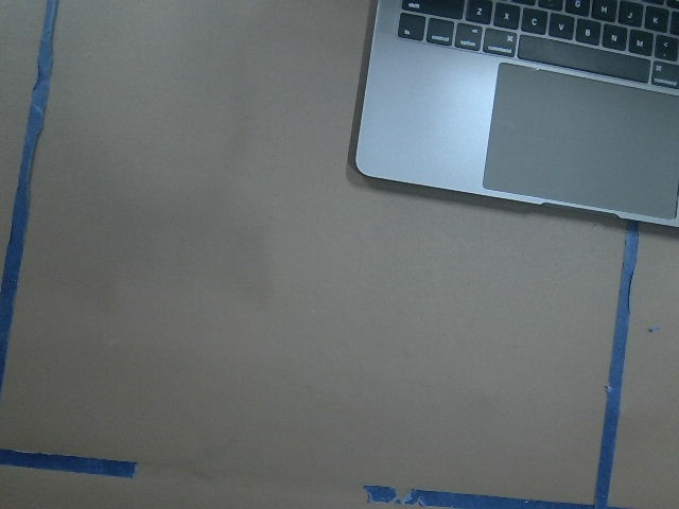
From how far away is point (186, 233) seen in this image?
0.32 m

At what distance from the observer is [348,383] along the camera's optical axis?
32.0cm

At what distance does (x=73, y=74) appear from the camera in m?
0.31

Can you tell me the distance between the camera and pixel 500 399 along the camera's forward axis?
1.076ft

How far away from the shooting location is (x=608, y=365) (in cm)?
33.5

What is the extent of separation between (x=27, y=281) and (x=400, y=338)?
0.782 feet

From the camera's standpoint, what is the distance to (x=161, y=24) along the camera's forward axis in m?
0.32

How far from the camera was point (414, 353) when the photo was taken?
1.064 feet

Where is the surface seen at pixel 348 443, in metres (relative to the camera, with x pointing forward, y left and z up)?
(0.319, -0.006, -0.121)

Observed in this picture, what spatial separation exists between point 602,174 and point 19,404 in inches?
15.94

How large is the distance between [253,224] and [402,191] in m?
0.10

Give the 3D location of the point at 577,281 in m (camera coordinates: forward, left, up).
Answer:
(0.335, -0.161, -0.016)

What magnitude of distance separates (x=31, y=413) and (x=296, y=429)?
164 millimetres

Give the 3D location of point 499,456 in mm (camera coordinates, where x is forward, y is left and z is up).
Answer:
(327, -105, -132)

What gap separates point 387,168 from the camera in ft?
1.06

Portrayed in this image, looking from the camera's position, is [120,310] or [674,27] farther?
[674,27]

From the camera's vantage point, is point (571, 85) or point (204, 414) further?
point (571, 85)

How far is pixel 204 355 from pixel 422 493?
6.61 inches

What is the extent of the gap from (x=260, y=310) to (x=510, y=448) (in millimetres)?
189

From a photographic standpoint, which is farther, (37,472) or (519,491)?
(519,491)

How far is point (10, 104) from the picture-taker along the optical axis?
0.31m
